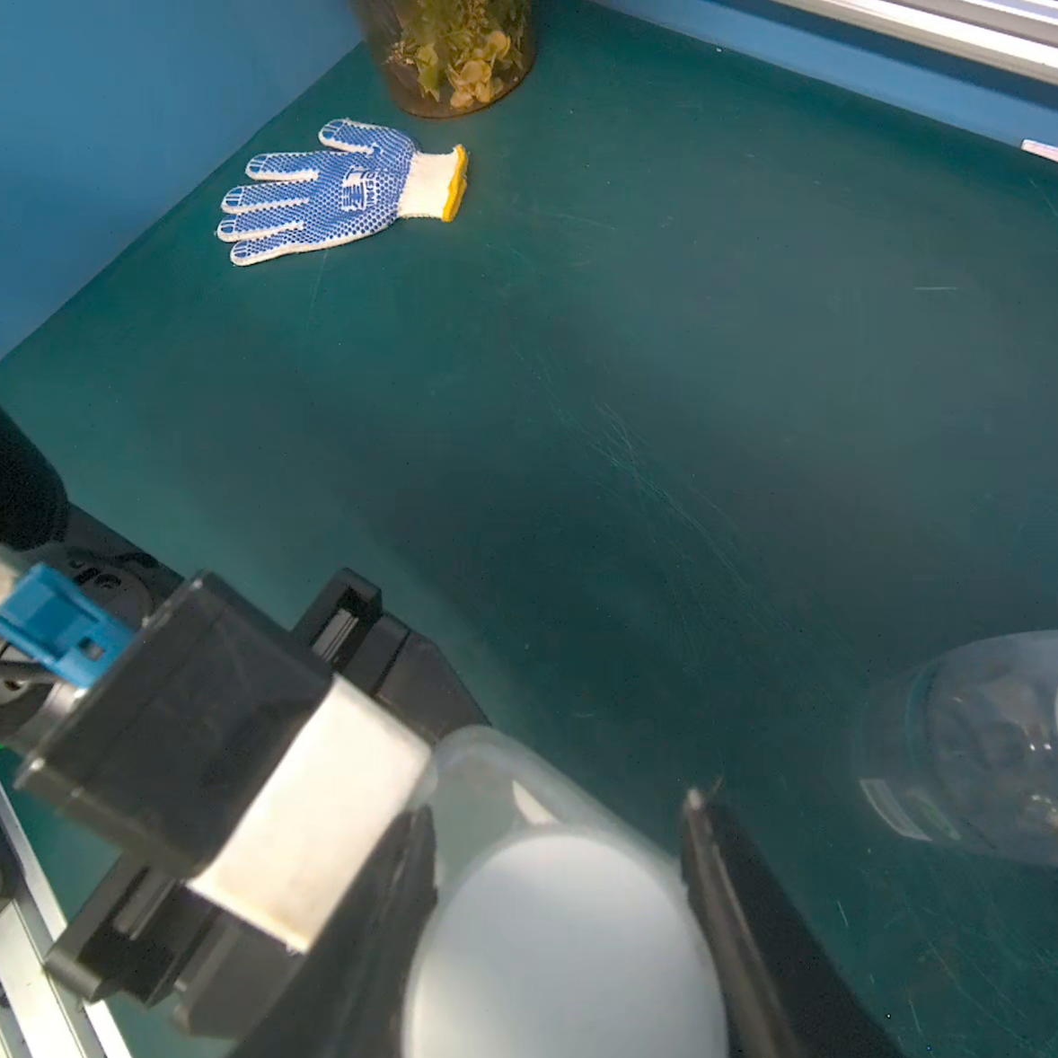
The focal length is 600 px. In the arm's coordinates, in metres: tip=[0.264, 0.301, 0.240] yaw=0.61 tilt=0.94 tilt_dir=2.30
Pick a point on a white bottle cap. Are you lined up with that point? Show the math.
White bottle cap: pixel (564, 971)
Spot straight below the gripper: (543, 849)
Offset right in the image ~ 0.006 m
Offset up in the image ~ -0.011 m
Image right, in the arm's axes = (cos(yaw), sin(yaw)) = (cos(0.61), sin(0.61)) = (0.820, 0.573)
Image up, in the arm's axes = (-sin(yaw), cos(yaw)) = (-0.573, 0.820)
Move = offset right * image right + offset up * image up = 0.006 * (0.820, 0.573) + (-0.011) * (-0.573, 0.820) = (0.011, -0.006) m
Goal = tip + move = (0.264, 0.301) + (0.011, -0.006) = (0.275, 0.295) m
Length of the move = sqrt(0.011**2 + (-0.006)**2) = 0.013 m
Lined up (within 0.02 m)? 0.013 < 0.02, so yes
